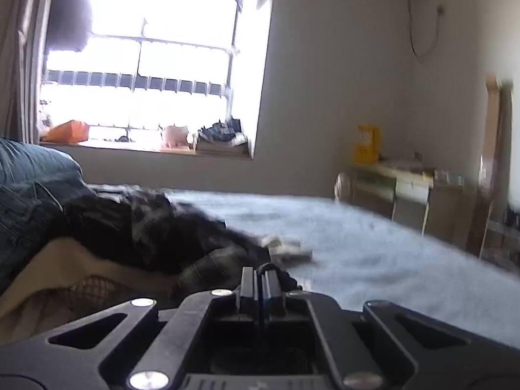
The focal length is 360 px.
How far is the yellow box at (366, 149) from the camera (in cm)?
240.3
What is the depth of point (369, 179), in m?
2.29
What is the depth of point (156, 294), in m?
0.50
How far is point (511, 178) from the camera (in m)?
1.71
